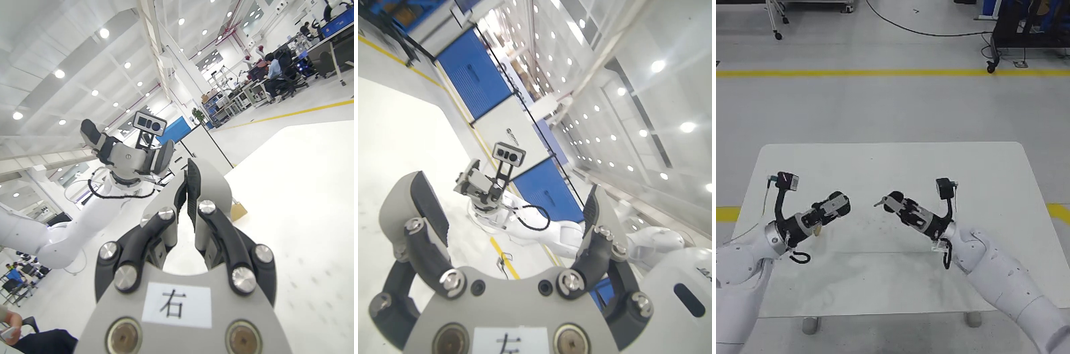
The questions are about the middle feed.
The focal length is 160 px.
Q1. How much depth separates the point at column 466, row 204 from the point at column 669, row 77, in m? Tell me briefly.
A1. My estimate is 4.87 metres.

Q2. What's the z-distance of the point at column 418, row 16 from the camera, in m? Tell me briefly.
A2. It's 1.96 metres away.

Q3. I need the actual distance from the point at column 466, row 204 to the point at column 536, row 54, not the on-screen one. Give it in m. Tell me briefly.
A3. Around 8.26 metres.

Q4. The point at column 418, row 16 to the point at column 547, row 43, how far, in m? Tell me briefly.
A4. Roughly 6.00 metres in a straight line.

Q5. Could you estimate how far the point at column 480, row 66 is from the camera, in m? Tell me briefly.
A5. I'd estimate 2.85 metres.

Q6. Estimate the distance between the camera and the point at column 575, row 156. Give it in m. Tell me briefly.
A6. About 7.98 metres.

